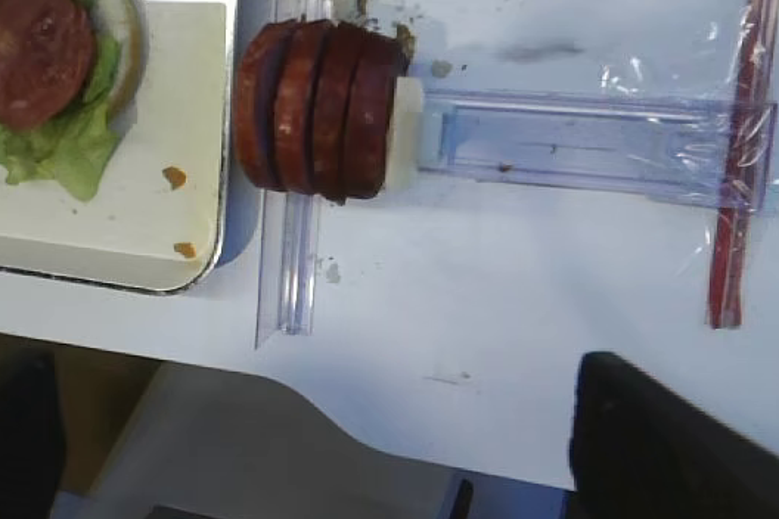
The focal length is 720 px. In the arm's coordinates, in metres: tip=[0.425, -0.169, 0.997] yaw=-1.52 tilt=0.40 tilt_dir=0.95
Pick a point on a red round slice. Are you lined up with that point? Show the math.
Red round slice: pixel (16, 37)
Where the gripper would land: (456, 233)
Offset right in the image ≈ -0.180 m
Offset up in the image ≈ 0.077 m
Image right, in the arm's axes = (cos(yaw), sin(yaw)) = (cos(-1.52), sin(-1.52)) = (0.051, -0.999)
Image up, in the arm's axes = (-sin(yaw), cos(yaw)) = (0.999, 0.051)
Move = offset right × image right + offset up × image up = -0.180 × (0.051, -0.999) + 0.077 × (0.999, 0.051) = (0.068, 0.184) m
New position = tip + move = (0.425, -0.169) + (0.068, 0.184) = (0.493, 0.015) m
Length of the move = √(0.068² + 0.184²) = 0.196 m
Lined up (within 0.02 m)? 0.196 ≥ 0.02, so no
